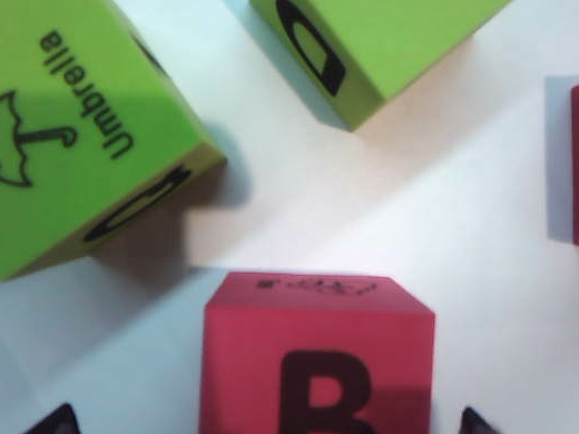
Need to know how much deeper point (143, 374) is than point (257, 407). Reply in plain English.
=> Around 0.050 meters, I think.
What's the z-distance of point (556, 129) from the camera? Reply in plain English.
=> Maybe 0.158 meters.
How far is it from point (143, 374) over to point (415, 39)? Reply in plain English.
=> Roughly 0.124 meters in a straight line.
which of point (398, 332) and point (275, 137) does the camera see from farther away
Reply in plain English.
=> Point (275, 137) lies farther out.
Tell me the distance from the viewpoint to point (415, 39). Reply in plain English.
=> 0.105 meters from the camera.
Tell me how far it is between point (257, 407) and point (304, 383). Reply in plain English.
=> Close to 0.011 meters.
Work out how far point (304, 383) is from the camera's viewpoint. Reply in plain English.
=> The camera is 0.109 meters from point (304, 383).
